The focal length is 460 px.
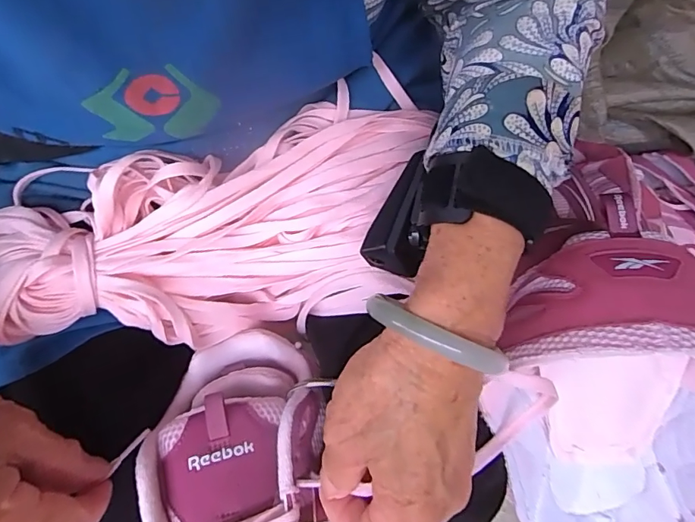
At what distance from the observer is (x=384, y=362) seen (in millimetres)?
192

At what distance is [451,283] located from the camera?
7.32 inches

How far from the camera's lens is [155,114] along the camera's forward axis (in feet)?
0.754

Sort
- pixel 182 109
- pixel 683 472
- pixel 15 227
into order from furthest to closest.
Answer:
pixel 683 472 → pixel 15 227 → pixel 182 109

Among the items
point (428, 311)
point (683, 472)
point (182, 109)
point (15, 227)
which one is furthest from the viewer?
point (683, 472)

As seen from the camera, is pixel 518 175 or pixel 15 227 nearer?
pixel 518 175

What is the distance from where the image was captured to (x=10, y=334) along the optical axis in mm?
272

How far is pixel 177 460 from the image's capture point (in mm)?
257

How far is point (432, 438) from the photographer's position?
191 millimetres

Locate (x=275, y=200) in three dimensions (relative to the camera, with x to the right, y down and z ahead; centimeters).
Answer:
(-4.7, -4.1, 29.5)

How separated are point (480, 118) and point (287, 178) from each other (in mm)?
136

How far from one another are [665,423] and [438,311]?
23.1 cm

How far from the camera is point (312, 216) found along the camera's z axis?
0.281 m

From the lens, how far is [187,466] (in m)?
0.254

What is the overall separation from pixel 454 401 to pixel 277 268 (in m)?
0.149

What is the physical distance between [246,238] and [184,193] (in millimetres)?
47

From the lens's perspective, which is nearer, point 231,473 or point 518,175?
point 518,175

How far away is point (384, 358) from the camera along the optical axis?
7.58 inches

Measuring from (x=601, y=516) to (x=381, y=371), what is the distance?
0.291 metres

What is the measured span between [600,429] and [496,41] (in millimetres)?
273

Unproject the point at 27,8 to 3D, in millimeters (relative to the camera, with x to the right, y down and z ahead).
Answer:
(-120, -95, 164)

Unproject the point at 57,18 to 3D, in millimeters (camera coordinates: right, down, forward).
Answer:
(-113, -95, 171)

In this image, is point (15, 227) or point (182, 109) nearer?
point (182, 109)
